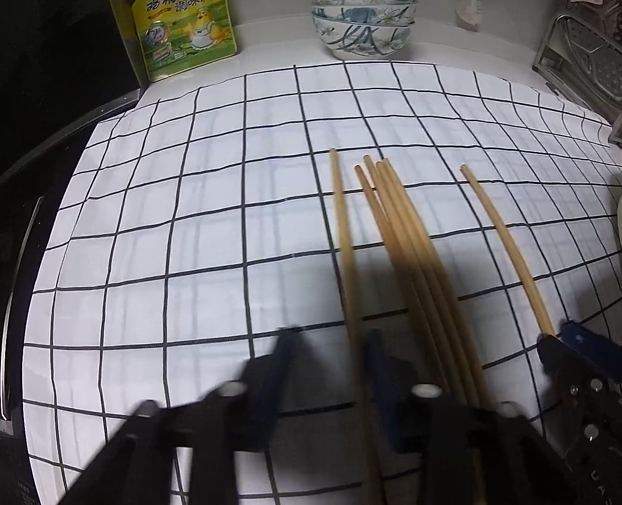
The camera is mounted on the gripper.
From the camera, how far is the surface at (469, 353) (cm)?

11.6 cm

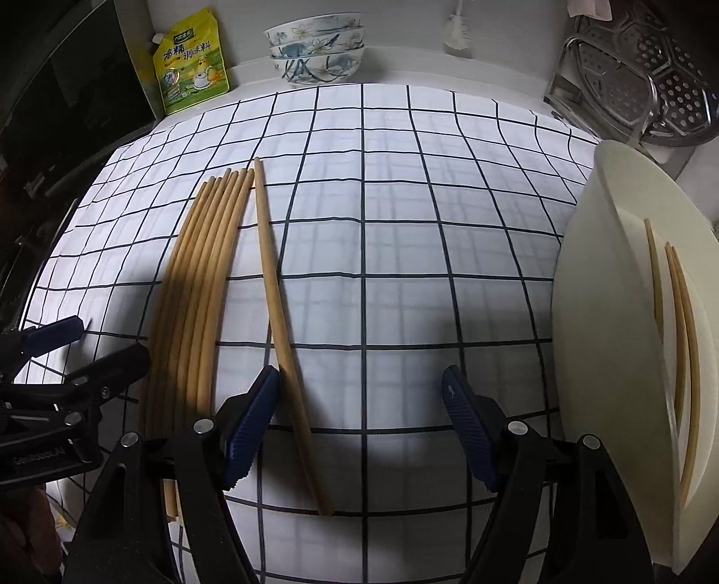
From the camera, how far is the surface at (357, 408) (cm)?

11.6 cm

